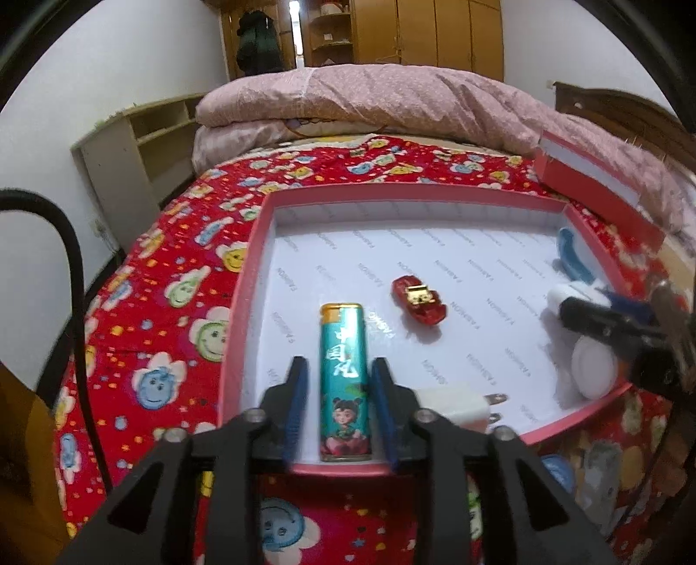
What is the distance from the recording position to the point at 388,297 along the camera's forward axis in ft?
0.52

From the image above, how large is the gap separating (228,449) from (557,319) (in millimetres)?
201

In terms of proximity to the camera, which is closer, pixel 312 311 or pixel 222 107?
pixel 312 311

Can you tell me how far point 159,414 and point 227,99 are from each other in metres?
0.72

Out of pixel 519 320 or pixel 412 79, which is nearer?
pixel 519 320

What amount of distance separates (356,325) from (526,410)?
107 millimetres

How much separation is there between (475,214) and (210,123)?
70.7 cm

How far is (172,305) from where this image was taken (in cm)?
16.3

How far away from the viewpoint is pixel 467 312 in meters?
0.15

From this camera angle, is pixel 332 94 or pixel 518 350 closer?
pixel 518 350

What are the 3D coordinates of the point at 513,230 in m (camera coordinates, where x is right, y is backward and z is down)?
(0.159, -0.196, -0.060)

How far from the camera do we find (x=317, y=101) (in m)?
0.50

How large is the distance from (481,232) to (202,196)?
0.35 meters

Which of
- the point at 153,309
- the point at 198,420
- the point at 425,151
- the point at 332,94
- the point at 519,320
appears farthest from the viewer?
the point at 332,94

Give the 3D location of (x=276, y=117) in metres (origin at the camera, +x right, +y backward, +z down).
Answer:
(-0.151, -0.541, -0.447)

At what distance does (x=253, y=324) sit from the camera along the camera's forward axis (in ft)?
0.46

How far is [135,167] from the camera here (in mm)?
805

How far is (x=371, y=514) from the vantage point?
88 millimetres

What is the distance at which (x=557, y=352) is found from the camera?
4.90 inches

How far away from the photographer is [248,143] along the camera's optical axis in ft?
1.84

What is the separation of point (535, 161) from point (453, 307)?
1.433 feet

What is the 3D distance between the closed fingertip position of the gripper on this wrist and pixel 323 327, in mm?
21

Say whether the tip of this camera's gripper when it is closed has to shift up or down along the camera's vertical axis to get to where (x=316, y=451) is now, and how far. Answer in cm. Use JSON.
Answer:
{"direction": "down", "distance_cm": 3.5}

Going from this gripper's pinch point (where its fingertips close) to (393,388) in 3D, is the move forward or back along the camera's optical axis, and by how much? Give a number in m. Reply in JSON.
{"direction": "back", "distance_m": 0.036}

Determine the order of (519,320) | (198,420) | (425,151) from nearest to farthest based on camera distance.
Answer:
1. (198,420)
2. (519,320)
3. (425,151)

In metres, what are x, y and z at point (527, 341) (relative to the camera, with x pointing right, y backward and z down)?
(0.117, -0.132, 0.027)

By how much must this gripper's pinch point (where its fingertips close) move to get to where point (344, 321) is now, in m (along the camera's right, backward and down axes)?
(0.004, -0.005, -0.022)
